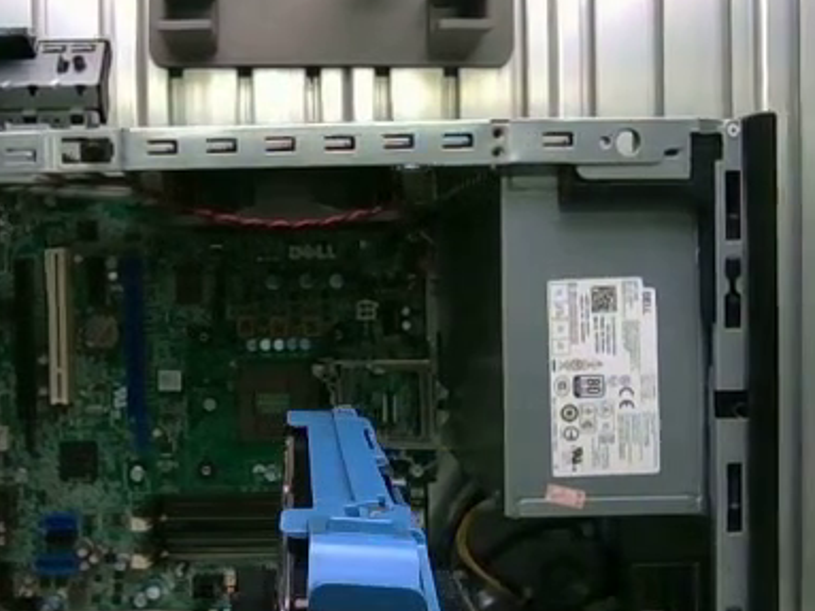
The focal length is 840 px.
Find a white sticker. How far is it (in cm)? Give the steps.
Location: (601, 320)
Edges: (601, 279), (606, 472)
Size in the image = √((606 − 601)² + (472 − 279)²) = 193 px
True size ≈ 7.6 cm
Distance = focal length × true size / size in the image = 840 × 7.6 / 193 = 33.1 cm
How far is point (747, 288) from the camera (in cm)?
31.7
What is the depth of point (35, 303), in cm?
46.7
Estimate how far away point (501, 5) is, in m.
0.479
